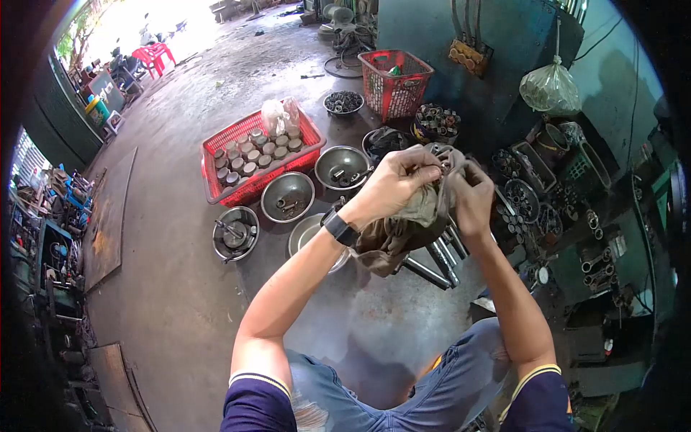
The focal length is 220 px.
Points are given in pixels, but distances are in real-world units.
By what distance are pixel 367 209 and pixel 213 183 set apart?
0.732m

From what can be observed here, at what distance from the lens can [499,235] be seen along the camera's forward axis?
67.5 cm

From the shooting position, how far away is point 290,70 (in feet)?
3.987

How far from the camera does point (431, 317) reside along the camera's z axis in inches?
24.26

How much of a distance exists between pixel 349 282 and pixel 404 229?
0.379 meters

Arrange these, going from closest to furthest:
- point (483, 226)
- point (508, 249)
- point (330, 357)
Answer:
1. point (483, 226)
2. point (330, 357)
3. point (508, 249)

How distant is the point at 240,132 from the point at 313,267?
0.846 meters

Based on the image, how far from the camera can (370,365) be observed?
553 millimetres

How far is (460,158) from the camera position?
253 millimetres

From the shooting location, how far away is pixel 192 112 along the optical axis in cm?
109.5

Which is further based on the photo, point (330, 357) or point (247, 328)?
point (330, 357)

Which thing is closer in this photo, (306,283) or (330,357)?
(306,283)

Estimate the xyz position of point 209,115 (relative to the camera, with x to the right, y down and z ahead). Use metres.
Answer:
(-0.860, -0.634, 1.063)

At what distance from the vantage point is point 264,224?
0.745 metres

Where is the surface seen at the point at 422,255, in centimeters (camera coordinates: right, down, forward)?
(24.5, 12.3, 69.0)

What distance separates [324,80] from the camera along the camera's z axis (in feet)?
3.729

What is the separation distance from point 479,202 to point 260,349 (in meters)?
0.343

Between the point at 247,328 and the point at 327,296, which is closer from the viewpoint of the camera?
the point at 247,328

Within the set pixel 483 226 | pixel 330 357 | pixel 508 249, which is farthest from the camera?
pixel 508 249

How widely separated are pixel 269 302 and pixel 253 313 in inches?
1.35

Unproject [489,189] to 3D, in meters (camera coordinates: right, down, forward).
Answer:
(0.195, -0.040, 0.259)

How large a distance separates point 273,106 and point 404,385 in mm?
1086

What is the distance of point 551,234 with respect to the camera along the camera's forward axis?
0.569m
